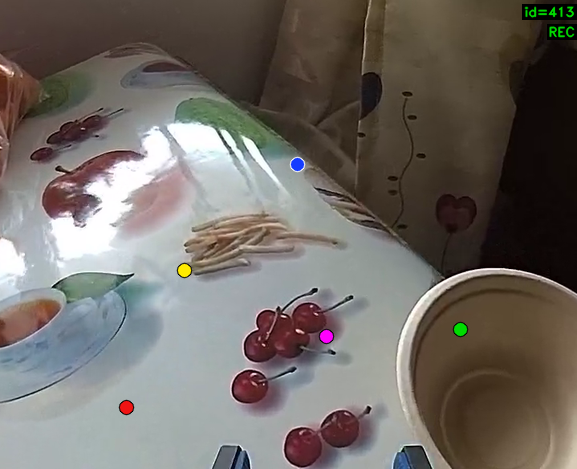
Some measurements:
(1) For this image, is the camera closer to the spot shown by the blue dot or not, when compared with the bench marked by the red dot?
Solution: No.
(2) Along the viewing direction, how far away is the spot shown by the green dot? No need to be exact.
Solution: 22 centimeters.
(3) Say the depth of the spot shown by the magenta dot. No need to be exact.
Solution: 25 centimeters.
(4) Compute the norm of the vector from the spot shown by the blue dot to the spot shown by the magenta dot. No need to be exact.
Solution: 15 centimeters.
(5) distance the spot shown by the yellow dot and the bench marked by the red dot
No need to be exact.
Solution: 9 centimeters.
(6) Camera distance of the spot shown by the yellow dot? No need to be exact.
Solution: 27 centimeters.
